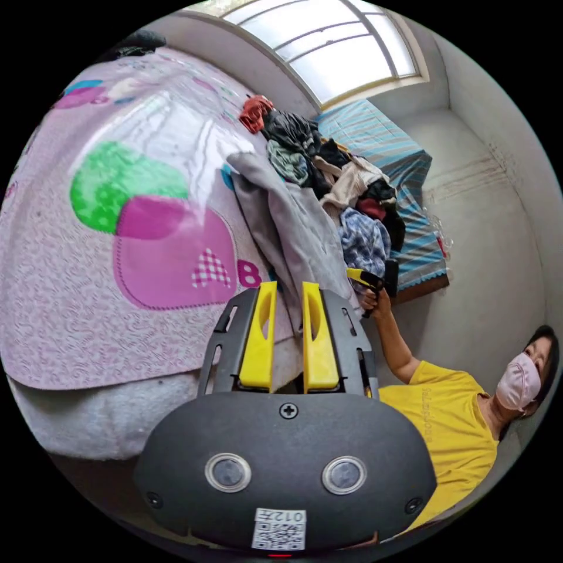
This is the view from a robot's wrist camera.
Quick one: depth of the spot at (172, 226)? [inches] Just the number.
5.4

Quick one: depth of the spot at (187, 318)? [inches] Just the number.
4.9

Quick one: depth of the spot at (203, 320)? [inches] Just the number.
5.3

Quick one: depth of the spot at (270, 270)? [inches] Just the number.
9.5

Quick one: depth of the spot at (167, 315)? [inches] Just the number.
4.4

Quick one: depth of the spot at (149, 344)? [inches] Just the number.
3.8

